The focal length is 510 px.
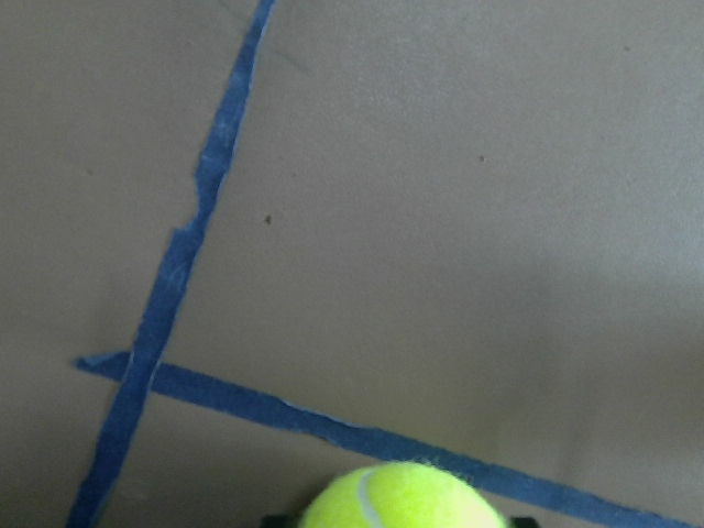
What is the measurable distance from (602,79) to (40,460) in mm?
222

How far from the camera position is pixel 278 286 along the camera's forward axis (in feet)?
0.538

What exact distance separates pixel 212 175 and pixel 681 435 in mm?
189

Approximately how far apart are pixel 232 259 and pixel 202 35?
70 mm

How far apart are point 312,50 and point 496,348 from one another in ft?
0.382

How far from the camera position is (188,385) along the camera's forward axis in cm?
16.1

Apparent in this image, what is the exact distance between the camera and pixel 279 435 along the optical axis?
6.52 inches

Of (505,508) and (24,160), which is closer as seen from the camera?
(24,160)

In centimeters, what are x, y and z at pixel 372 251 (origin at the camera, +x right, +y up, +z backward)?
(0.6, 0.4, -16.8)

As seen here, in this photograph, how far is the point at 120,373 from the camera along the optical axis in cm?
15.8

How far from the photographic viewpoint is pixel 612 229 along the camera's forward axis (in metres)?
0.179

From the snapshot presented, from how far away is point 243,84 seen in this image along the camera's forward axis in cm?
16.1

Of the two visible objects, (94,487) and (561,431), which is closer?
(94,487)

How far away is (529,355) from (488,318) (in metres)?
0.020

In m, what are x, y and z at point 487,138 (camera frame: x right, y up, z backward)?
(0.045, 0.042, -0.172)

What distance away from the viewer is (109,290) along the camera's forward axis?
0.157m

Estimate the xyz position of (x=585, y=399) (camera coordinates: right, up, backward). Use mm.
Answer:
(82, -49, -180)

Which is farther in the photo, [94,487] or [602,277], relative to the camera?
[602,277]

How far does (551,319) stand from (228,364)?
111 millimetres

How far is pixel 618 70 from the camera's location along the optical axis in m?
0.178

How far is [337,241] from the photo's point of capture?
166 millimetres
